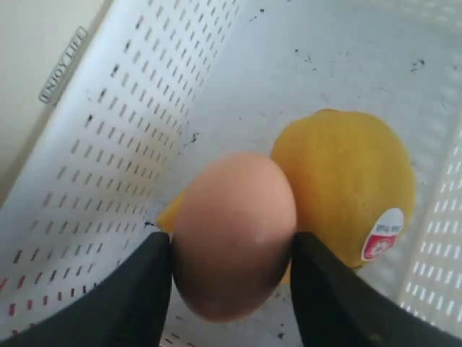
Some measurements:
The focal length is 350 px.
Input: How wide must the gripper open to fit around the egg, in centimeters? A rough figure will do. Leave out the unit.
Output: 4
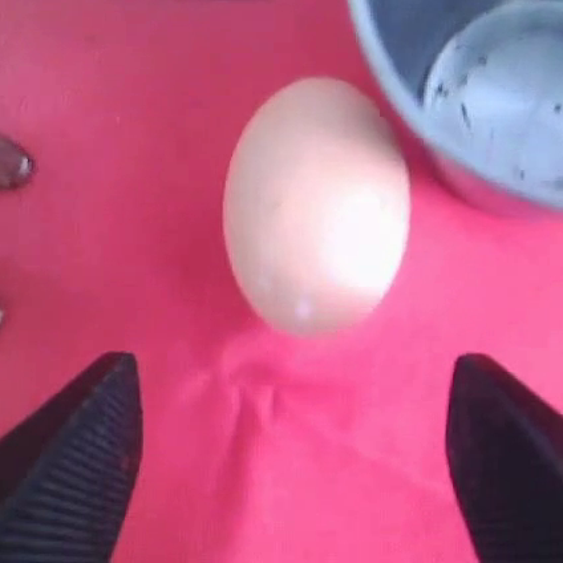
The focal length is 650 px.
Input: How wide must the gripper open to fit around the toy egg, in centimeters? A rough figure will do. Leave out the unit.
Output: 4
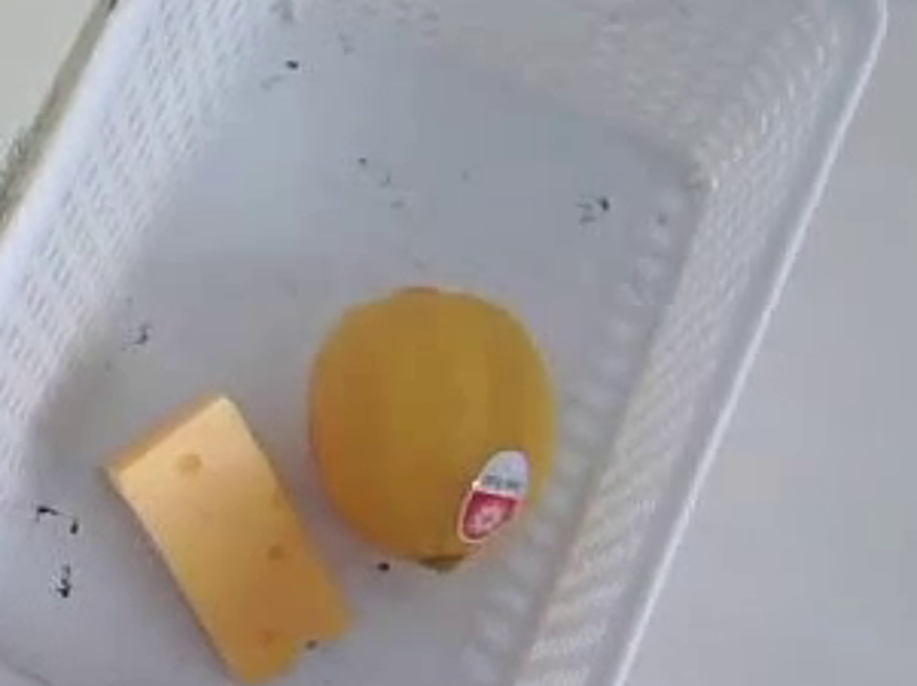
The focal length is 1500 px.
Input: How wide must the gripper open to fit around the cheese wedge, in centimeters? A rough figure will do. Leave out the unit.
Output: 3
